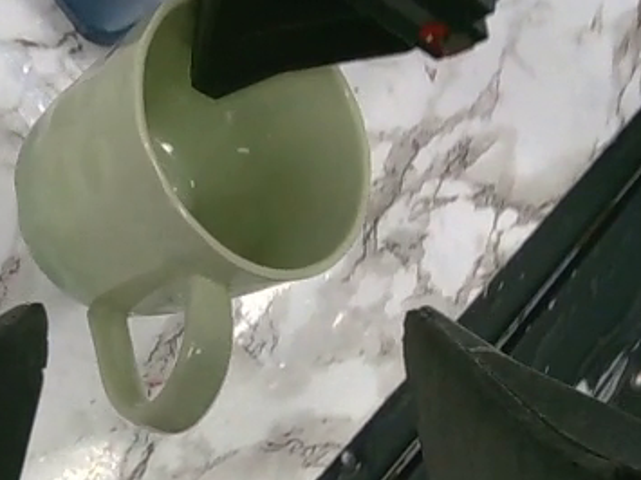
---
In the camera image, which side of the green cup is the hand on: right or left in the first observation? Right
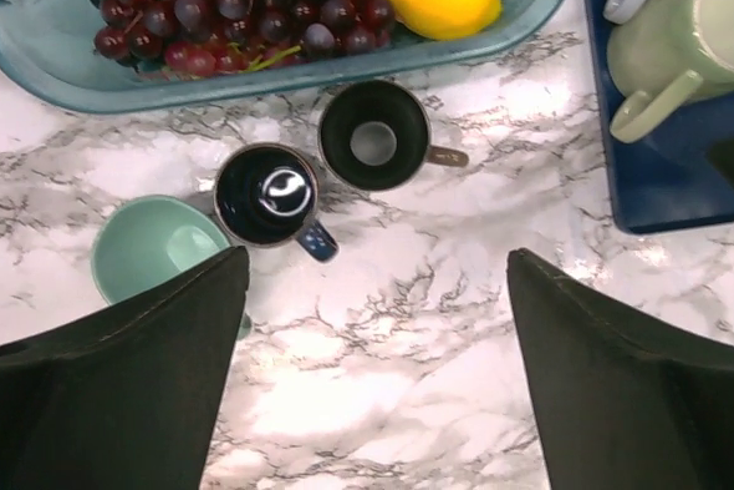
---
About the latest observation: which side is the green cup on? Left
